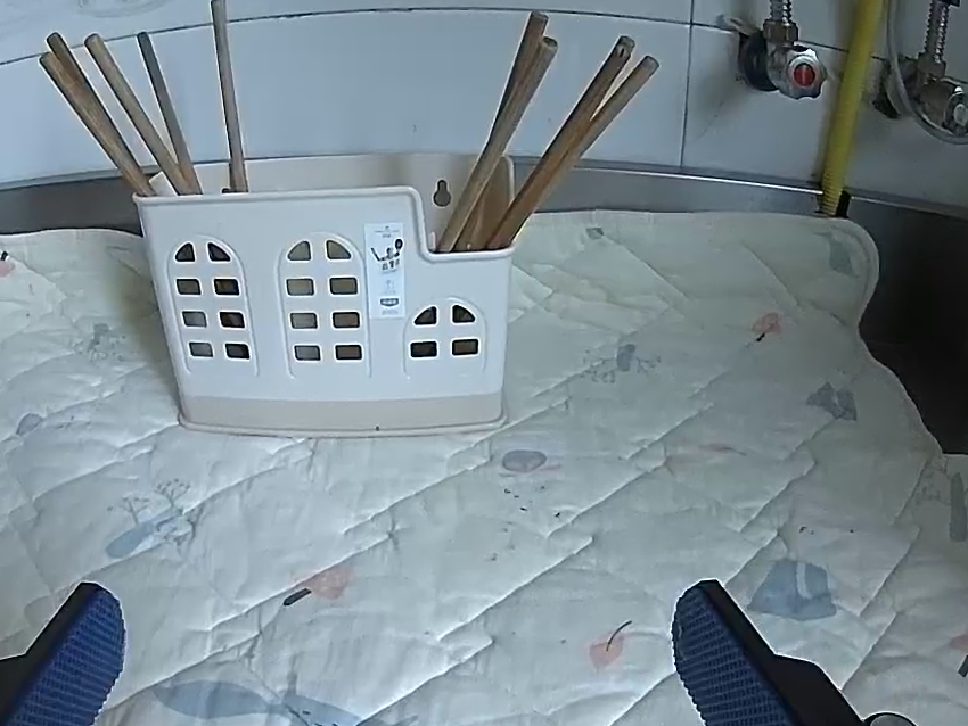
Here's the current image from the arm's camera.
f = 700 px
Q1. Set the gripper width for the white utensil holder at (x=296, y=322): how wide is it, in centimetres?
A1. My estimate is 18.8 cm.

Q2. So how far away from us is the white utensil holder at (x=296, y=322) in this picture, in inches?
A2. About 14.2 in from the camera.

